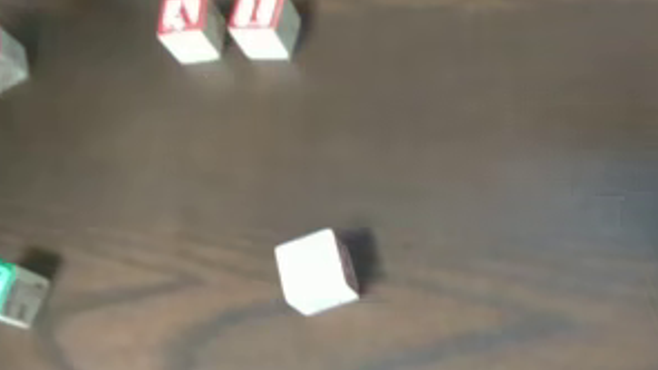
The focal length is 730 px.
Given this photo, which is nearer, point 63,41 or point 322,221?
point 322,221

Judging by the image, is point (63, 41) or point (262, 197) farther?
point (63, 41)

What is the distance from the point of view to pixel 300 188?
0.408 meters

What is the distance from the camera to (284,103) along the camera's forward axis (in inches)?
17.13

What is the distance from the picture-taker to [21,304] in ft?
1.364

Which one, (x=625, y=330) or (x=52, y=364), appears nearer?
(x=625, y=330)

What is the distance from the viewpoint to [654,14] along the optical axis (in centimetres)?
38.1

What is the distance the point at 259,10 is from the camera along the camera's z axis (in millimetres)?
430

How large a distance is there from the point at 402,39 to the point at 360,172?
8.8cm

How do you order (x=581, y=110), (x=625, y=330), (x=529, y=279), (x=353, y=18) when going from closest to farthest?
1. (x=625, y=330)
2. (x=529, y=279)
3. (x=581, y=110)
4. (x=353, y=18)

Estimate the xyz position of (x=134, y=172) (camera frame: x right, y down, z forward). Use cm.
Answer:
(-11.9, -0.7, 44.9)

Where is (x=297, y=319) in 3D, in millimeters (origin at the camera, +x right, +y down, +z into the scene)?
(-16, 70, 376)

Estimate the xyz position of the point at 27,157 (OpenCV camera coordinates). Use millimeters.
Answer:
(-198, -18, 483)

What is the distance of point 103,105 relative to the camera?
0.480 meters

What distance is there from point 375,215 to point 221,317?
99 mm

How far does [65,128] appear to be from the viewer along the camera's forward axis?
48.2cm

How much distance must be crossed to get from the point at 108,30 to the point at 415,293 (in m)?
0.293

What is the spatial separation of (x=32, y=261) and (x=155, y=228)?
8.4 cm

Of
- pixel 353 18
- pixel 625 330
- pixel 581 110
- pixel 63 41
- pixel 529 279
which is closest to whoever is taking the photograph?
pixel 625 330

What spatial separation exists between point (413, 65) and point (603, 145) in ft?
0.381

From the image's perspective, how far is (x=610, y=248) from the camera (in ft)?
1.115

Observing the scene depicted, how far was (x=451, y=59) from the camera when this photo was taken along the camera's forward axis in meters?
0.410

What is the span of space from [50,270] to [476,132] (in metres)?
0.265
